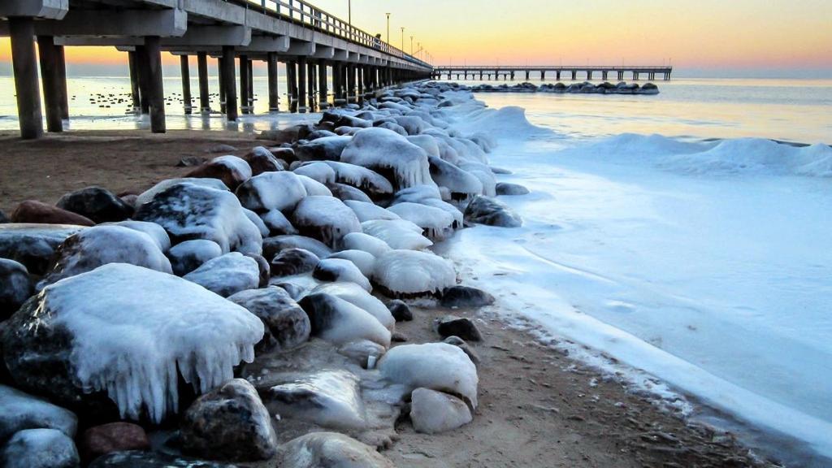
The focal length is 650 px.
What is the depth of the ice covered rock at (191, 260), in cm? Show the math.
Edges: (172, 270), (220, 246)
Actual size ~ 30.7 cm
Size in pixels = sqrt((220 - 172)**2 + (270 - 246)**2) = 54 px
Distance = focal length * actual size / size in pixels = 650 * 30.7 / 54 = 369.5 cm
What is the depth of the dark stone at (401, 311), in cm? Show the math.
Edges: (386, 302), (413, 318)
Actual size ~ 18.7 cm
Size in pixels = sqrt((413 - 386)**2 + (318 - 302)**2) = 31 px
Distance = focal length * actual size / size in pixels = 650 * 18.7 / 31 = 392.1 cm
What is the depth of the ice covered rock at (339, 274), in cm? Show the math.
Edges: (312, 270), (371, 284)
Actual size ~ 37.8 cm
Size in pixels = sqrt((371 - 312)**2 + (284 - 270)**2) = 61 px
Distance = focal length * actual size / size in pixels = 650 * 37.8 / 61 = 402.8 cm
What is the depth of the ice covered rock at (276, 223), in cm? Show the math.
Edges: (259, 214), (298, 233)
Actual size ~ 32.1 cm
Size in pixels = sqrt((298 - 259)**2 + (233 - 214)**2) = 43 px
Distance = focal length * actual size / size in pixels = 650 * 32.1 / 43 = 485.2 cm
